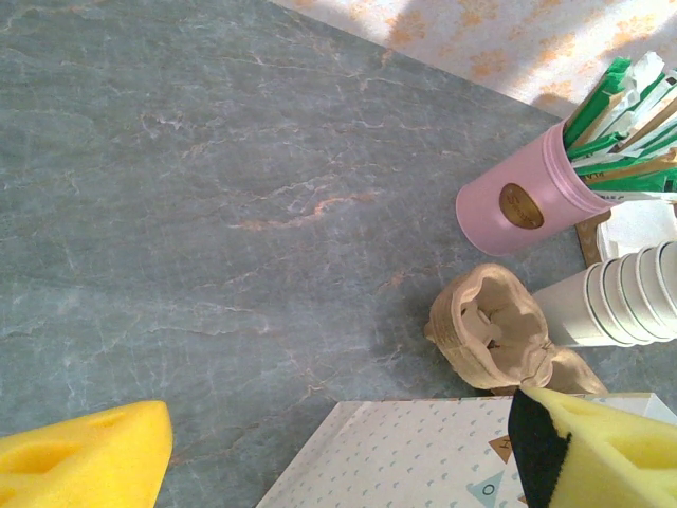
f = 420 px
What depth does the camera see the surface at (x=258, y=352) at in cm? A rough figure will do.
Answer: 37 cm
Find the distance between the surface at (x=359, y=425) and the camera. I need it in cm. A rough figure will do.
Answer: 30 cm
Would you say the surface at (x=188, y=26) sits under 60 cm away from the camera? Answer yes or no.
Answer: yes
